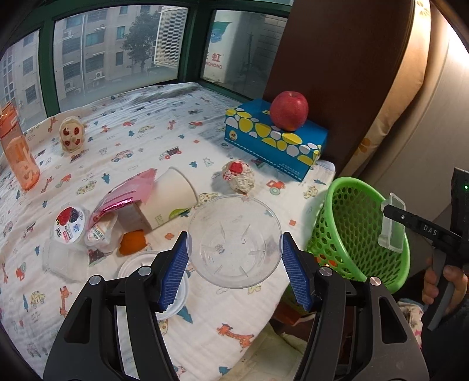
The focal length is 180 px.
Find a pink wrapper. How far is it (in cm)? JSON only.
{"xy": [134, 189], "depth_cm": 21.1}
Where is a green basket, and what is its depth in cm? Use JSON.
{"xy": [331, 238], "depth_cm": 24.4}
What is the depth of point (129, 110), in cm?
48.8
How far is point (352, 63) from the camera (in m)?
0.285
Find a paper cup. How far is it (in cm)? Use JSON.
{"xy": [173, 195], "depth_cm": 24.6}
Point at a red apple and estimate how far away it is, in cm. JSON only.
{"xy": [289, 107], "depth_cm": 32.0}
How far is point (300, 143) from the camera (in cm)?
33.5
